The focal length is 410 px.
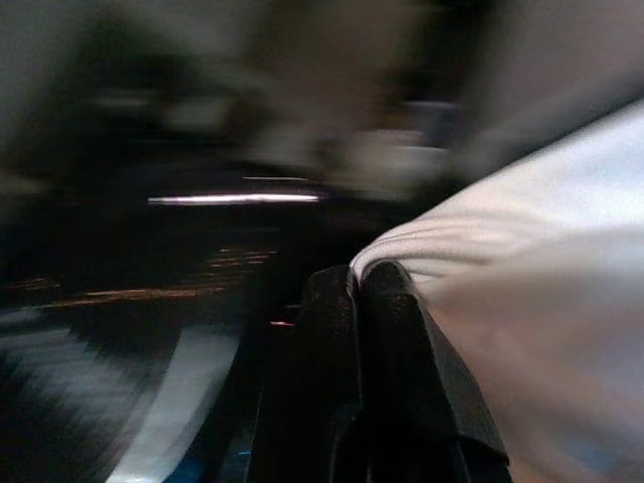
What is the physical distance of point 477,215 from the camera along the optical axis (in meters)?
0.09

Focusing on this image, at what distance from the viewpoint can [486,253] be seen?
9.3 centimetres

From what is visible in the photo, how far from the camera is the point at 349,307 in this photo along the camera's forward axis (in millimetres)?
72

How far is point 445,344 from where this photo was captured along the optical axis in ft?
0.23

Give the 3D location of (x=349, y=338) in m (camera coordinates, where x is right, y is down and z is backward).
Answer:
(0.004, 0.015, -0.065)

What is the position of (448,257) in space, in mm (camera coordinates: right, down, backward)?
(28, 3, -93)

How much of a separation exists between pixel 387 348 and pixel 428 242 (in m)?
0.03

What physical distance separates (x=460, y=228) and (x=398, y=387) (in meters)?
0.05

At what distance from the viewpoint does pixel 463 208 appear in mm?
95

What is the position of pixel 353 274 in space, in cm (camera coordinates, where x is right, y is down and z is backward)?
(0.6, 0.7, -8.8)

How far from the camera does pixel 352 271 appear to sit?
9.0 cm

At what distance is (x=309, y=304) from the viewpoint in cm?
7.2

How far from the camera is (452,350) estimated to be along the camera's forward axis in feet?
0.23

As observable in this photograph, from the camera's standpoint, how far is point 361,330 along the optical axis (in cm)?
7.3
